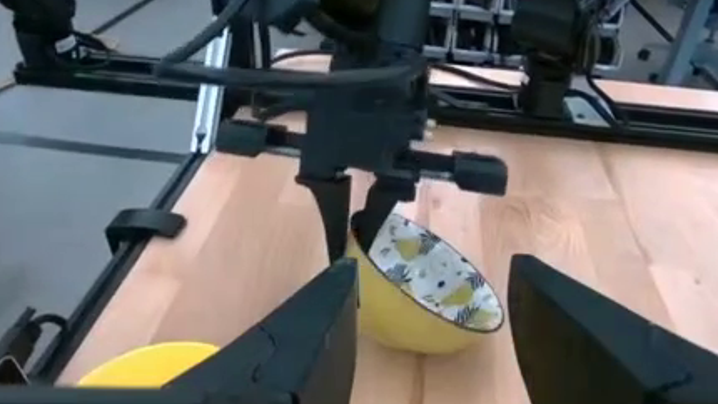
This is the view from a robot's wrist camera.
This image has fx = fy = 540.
Work out how far pixel (92, 197) is from the camera's viewpoint.
Answer:
190.2 cm
Say the depth of pixel (378, 251).
Answer:
38.5 cm
For this image, determine the depth of pixel (131, 55).
Answer:
72.1 cm
